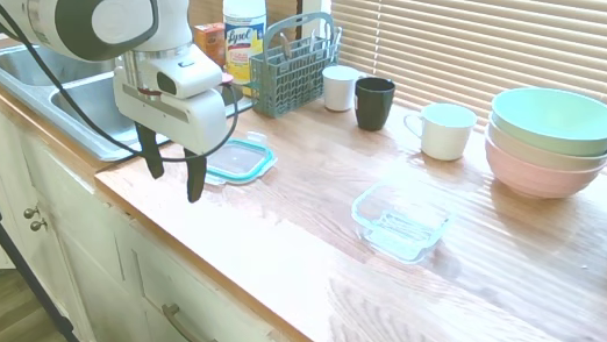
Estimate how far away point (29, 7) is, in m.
0.444
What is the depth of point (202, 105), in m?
0.530
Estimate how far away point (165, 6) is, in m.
0.505
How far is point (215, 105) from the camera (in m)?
0.542
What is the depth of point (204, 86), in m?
0.528
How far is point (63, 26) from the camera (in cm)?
42.4
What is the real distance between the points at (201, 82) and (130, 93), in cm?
15.0
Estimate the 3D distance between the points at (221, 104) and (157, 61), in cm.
8.9
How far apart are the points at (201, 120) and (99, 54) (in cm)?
13.4
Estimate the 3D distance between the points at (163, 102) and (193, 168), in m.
0.094
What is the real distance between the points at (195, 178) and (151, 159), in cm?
9.4
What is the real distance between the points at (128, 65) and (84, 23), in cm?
12.2
